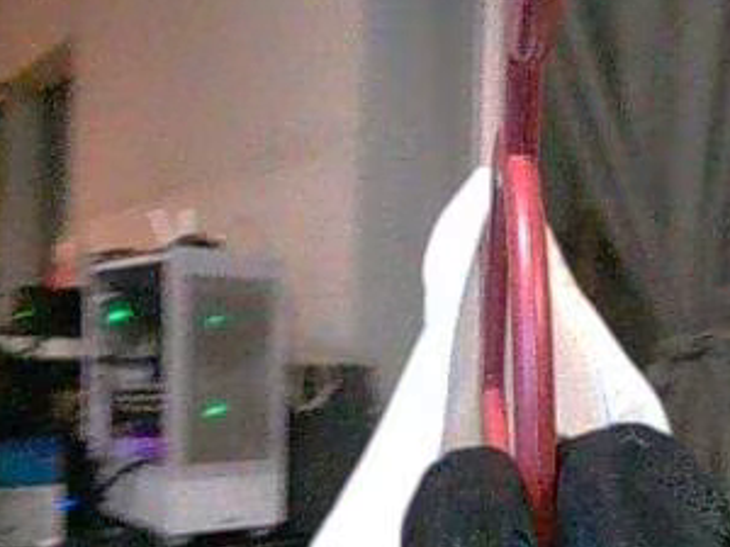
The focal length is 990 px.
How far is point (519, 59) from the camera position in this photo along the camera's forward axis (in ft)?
0.32

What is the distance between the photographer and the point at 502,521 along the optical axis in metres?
0.07

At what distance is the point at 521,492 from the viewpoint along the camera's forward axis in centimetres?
8.2

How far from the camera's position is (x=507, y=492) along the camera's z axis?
0.262 feet

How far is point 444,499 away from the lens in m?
0.08
